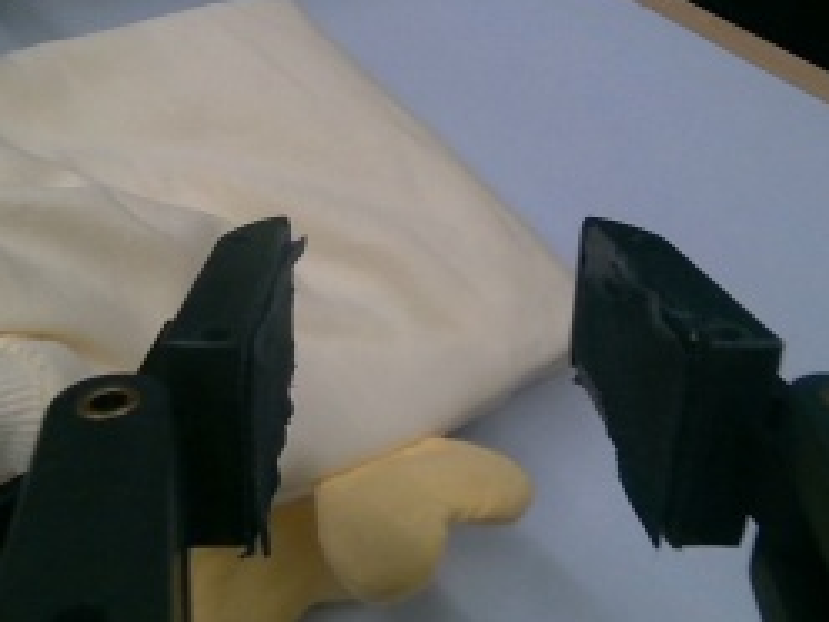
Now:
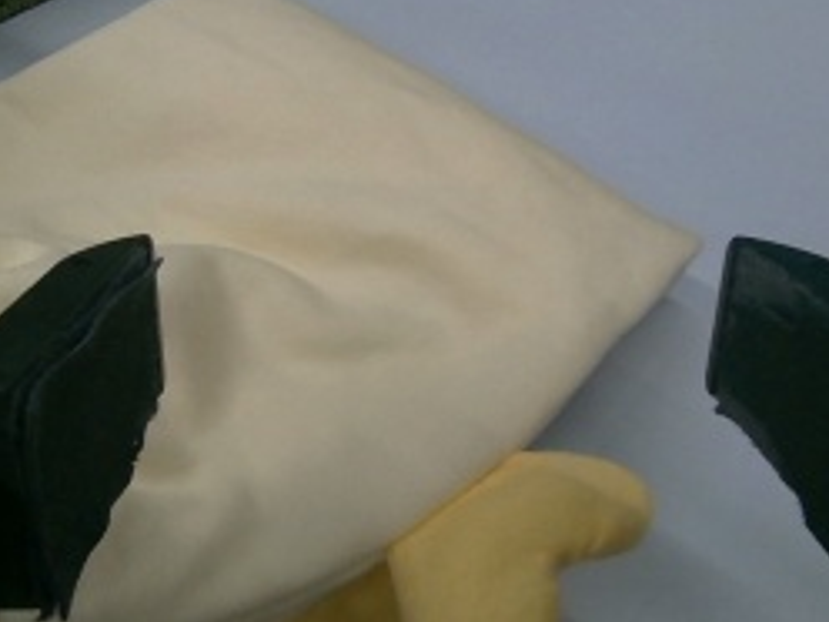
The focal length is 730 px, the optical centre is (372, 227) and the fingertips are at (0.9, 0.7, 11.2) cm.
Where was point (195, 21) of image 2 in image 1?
[240, 32]
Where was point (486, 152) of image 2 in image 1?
[461, 199]
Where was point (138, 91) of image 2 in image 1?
[180, 77]
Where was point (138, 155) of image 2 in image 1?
[168, 130]
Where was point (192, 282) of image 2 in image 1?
[196, 239]
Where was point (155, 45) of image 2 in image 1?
[202, 43]
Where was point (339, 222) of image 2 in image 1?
[329, 225]
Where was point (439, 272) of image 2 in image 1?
[403, 284]
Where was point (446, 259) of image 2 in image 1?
[411, 275]
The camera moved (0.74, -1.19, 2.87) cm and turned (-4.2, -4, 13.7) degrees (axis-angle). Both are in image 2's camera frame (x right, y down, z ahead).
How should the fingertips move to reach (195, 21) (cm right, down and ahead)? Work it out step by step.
Match in image 1: (240, 32)
Lens distortion: small
Corrected for the turn = (240, 32) rotated by (4.2, 4, -13.7) degrees = (240, 8)
Disparity in x = 240 - 195 = 45 px
Pixels from centre = 240 - 372 = -132 px
Depth = (focal length * move right - pixels from centre * move ahead) / disparity = (730 * 0.74 - (-132) * 2.87) / 45 = (540.2 - (-378.84)) / 45 = 919.04 / 45 = 20.4 cm
Right of the camera = (x - centre x) * depth / focal length = (195 - 372) * 20.4 / 730 = -4.9 cm
Down from the camera = (y - centre y) * depth / focal length = (21 - 227) * 20.4 / 730 = -5.8 cm
Offset = (right, down, depth) - fingertips = (-4.9, -5.8, 20.4) - (0.9, 0.7, 11.2) = (-5.8, -6.5, 9.2) cm
Between the fingers? no
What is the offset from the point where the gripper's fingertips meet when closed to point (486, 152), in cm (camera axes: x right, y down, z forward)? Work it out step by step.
Match in image 1: (461, 199)
Lens distortion: small
Corrected for the turn = (461, 199) rotated by (4.2, 4, -13.7) degrees = (498, 118)
Disparity in y = 118 - 152 = -34 px
Pixels from centre = 118 - 227 = -109 px
Depth = (focal length * move down - pixels from centre * move ahead) / disparity = (730 * (-1.19) - (-109) * 2.87) / (-34) = (-868.7 - (-312.83)) / (-34) = -555.87 / (-34) = 16.3 cm
Right of the camera = (x - centre x) * depth / focal length = (486 - 372) * 16.3 / 730 = 2.5 cm
Down from the camera = (y - centre y) * depth / focal length = (152 - 227) * 16.3 / 730 = -1.7 cm
Offset = (right, down, depth) - fingertips = (2.5, -1.7, 16.3) - (0.9, 0.7, 11.2) = (1.6, -2.4, 5.1) cm
Between the fingers? no
